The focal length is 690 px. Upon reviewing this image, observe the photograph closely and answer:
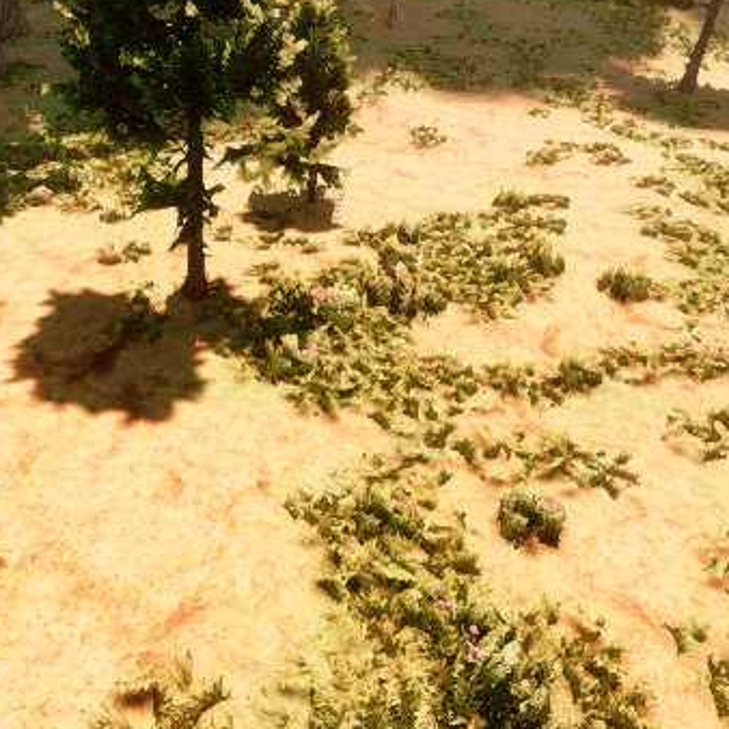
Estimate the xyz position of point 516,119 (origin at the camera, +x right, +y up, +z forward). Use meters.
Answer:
(3.73, 6.21, 17.50)

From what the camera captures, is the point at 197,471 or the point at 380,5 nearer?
the point at 197,471

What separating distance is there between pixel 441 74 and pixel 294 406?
52.3ft

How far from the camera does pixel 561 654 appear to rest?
5.35 meters

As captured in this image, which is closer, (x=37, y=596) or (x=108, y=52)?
(x=37, y=596)

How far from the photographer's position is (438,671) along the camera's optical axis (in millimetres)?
5083

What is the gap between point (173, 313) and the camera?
891 cm

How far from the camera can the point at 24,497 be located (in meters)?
5.62

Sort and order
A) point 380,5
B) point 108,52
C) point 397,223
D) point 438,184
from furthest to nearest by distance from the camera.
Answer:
point 380,5, point 438,184, point 397,223, point 108,52

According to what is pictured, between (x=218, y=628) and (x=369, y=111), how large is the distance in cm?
1535

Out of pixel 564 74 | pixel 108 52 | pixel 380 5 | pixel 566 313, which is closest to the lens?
pixel 108 52

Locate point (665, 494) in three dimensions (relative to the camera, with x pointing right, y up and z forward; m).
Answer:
(2.80, -1.20, 7.05)

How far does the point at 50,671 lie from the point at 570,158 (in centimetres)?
1401

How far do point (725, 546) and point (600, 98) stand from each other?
16119mm

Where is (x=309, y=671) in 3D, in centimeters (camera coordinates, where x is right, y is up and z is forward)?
(-41, -207, 485)

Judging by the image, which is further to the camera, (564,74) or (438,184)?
(564,74)

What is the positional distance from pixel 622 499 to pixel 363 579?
2.83 metres

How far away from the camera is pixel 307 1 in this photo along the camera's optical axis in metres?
10.9

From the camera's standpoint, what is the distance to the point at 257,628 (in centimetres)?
512

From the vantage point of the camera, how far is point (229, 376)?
7.79 metres

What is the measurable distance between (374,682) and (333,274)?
20.7ft

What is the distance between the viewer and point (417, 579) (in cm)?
557

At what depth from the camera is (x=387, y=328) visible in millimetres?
9084
